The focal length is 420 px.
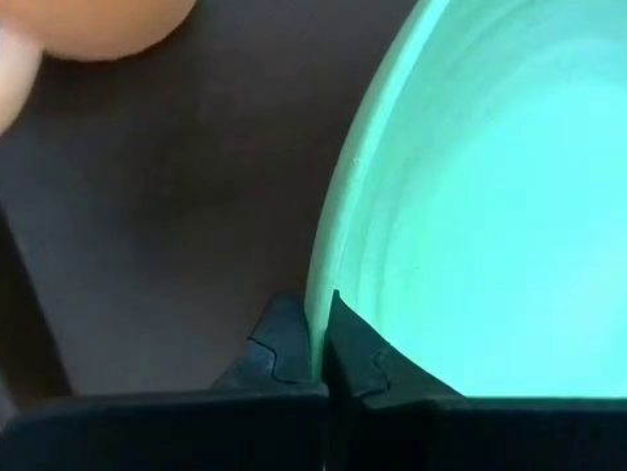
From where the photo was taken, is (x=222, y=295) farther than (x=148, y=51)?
Yes

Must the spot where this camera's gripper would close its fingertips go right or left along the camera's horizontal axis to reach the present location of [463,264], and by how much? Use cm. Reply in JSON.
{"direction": "right", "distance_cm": 5.4}

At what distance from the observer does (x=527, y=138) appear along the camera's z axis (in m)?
0.162

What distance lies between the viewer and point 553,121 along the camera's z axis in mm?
166

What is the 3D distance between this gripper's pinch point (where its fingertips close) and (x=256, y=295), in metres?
0.078

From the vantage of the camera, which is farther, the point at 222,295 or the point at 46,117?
the point at 222,295

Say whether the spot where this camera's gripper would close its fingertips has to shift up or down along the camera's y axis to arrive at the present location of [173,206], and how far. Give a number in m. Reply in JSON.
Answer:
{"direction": "up", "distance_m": 0.032}

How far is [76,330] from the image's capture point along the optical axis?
0.528 ft

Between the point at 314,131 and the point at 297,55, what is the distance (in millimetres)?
31

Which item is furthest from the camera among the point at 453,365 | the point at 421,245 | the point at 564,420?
the point at 453,365

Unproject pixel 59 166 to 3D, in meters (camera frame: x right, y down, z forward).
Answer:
(-0.096, -0.026, 0.152)

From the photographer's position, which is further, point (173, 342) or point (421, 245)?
point (173, 342)

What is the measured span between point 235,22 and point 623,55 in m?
0.147

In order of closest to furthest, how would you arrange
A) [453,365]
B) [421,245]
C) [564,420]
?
[564,420]
[421,245]
[453,365]

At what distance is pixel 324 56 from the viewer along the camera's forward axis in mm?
179

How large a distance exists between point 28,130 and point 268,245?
0.334 feet

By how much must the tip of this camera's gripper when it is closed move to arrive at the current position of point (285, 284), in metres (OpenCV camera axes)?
(-0.014, 0.002, 0.077)

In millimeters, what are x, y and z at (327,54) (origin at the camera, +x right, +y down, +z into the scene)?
(5, -76, 179)

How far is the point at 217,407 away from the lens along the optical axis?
34 millimetres

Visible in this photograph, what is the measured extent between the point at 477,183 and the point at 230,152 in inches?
3.73

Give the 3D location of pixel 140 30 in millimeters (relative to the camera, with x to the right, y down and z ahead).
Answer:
(-59, -70, 139)

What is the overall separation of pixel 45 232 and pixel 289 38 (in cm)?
12.3

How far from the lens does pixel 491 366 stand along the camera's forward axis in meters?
0.181

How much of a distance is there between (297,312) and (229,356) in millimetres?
104

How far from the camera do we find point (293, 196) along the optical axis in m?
0.183

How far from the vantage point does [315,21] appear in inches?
6.90

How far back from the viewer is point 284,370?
0.065m
